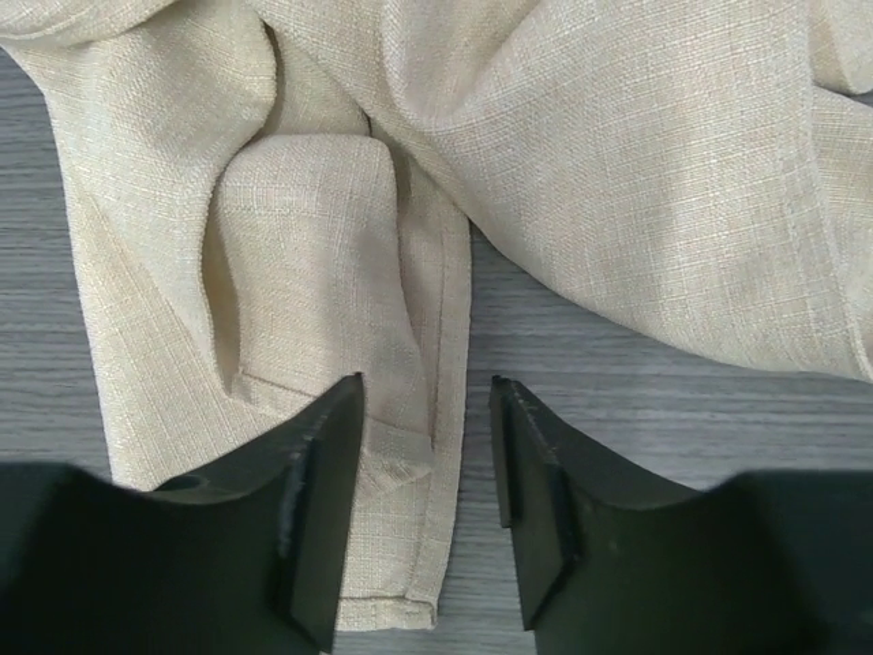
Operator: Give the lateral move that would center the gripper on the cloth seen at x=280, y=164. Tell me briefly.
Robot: Best guess: 3.8 cm left.
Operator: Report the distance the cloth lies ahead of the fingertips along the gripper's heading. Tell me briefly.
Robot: Roughly 3.9 cm ahead of the tips.
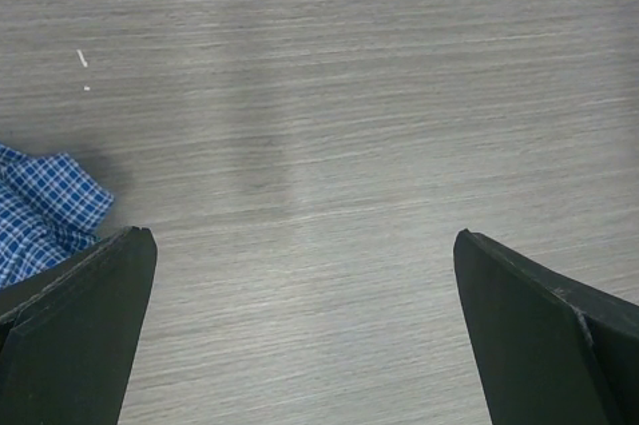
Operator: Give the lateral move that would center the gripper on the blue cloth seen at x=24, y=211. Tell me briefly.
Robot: Best guess: 14.4 cm left.
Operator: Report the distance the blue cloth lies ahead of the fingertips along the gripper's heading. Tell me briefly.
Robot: Roughly 7.5 cm ahead of the tips.
